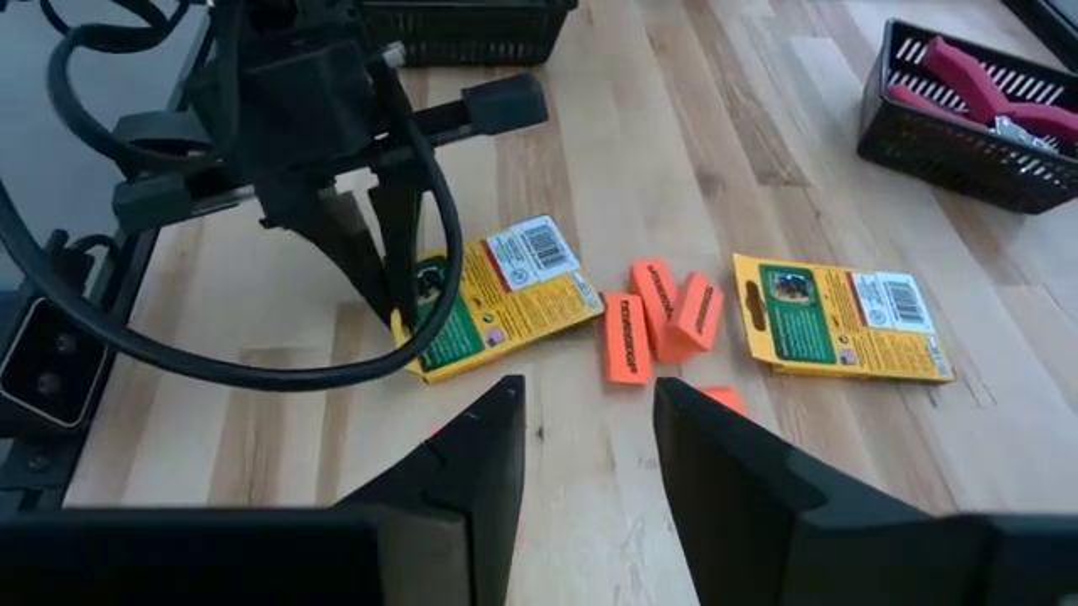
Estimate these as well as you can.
Q: Moving sideways at a steady speed, the box near <836, 318> would exit the picture slowest by heading which way, left or right?
A: left
Q: Could the robot's hand less easily wrap fully around the orange eraser near <627, 356> than around the box near <836, 318>?
A: no
Q: Is a rightward sweep from the image centre the one that risks meeting the box near <836, 318>?
A: yes
Q: From a fixed spot the same distance from both, which of the orange eraser near <627, 356> or the box near <836, 318> would need less zoom to fill the frame?
A: the box
